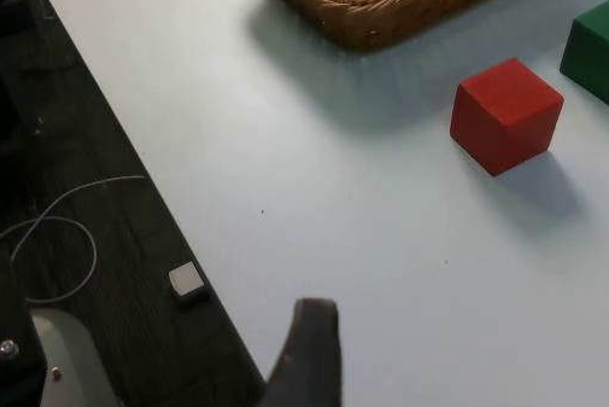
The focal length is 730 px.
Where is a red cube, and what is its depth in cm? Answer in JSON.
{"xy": [507, 111], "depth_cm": 47.2}
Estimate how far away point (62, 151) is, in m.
1.518
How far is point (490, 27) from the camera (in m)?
0.605
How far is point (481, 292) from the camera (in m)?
0.440
